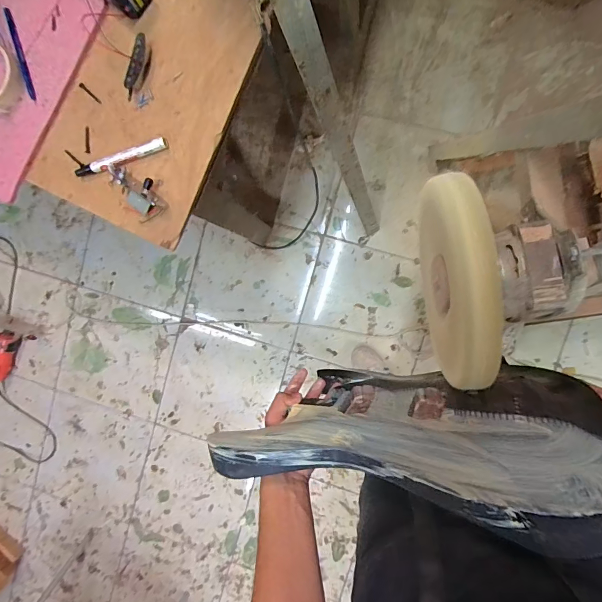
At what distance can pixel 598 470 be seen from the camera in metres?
0.317

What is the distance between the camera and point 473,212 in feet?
1.236

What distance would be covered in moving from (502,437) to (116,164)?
1.955ft

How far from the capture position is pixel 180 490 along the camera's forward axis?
1360 mm

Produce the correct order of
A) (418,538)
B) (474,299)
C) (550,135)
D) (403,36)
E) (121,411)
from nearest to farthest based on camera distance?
(474,299), (418,538), (550,135), (403,36), (121,411)

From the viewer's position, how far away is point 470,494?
1.034 ft

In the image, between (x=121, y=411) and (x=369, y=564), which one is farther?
(x=121, y=411)

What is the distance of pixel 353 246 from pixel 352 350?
337 millimetres

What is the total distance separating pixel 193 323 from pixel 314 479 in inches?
26.46

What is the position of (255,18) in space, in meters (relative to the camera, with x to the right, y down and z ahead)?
(-0.060, -0.372, 0.497)

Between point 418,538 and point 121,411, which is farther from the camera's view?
point 121,411

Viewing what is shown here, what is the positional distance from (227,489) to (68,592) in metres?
0.721

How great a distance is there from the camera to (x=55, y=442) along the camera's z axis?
1381mm

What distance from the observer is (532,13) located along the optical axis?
3.394ft

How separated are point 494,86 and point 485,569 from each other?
4.022 feet

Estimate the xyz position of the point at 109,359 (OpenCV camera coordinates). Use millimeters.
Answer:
(-678, 208, 1340)

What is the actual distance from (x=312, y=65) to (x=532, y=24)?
0.977 meters

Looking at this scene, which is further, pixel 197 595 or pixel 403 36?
pixel 197 595

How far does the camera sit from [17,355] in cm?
135.1

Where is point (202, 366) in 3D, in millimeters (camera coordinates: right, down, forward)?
(-345, 229, 1323)

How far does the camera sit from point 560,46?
109.9cm

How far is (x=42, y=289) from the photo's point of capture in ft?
4.376

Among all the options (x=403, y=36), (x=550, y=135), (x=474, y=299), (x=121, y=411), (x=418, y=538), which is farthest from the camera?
(x=121, y=411)
